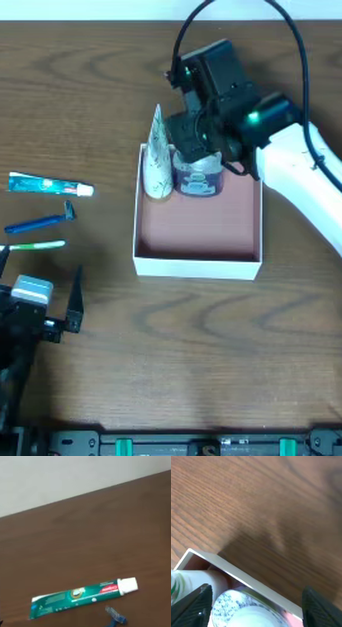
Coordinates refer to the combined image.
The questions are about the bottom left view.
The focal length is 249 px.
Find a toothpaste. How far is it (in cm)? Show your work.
Position in the image: (84, 595)
Opposite edges: (30, 608), (137, 581)
Span in pixels = sqrt((137 - 30)^2 + (608 - 581)^2) = 110 px
Real span ≈ 14.5 cm
Depth = focal length * real span / span in pixels = 249 * 14.5 / 110 = 32.8 cm
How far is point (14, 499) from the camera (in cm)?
59.2
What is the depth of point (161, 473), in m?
0.626
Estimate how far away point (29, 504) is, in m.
0.605
